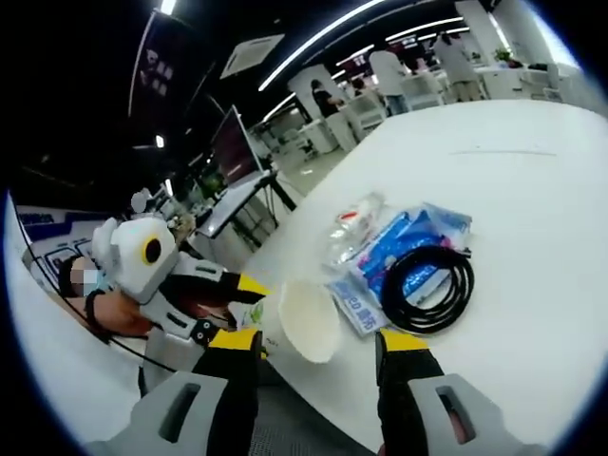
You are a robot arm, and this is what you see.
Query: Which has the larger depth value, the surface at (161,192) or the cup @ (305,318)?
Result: surface at (161,192)
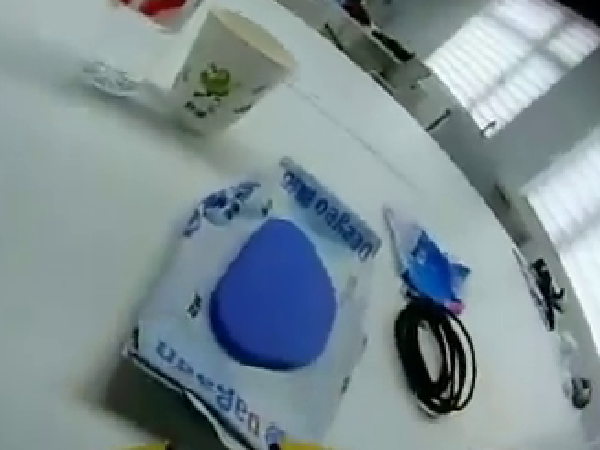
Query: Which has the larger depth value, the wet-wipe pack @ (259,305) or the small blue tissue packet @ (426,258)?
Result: small blue tissue packet
